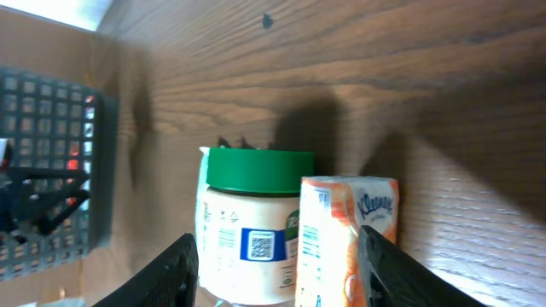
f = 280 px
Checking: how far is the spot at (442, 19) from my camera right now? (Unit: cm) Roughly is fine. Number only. 13
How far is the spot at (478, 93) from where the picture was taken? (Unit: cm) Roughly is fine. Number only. 12
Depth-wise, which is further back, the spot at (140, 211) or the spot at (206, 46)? spot at (140, 211)
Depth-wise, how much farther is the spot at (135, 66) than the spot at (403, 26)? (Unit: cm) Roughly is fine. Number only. 35
